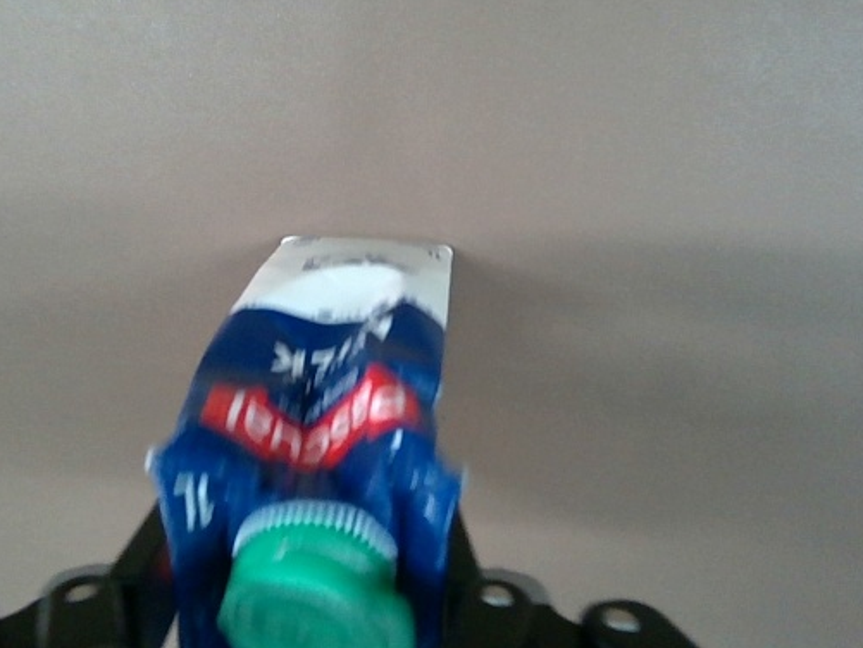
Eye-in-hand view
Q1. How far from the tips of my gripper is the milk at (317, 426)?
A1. 5.1 centimeters

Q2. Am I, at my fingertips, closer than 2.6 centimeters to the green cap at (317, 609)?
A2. no

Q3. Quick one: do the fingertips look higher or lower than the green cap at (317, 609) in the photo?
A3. higher

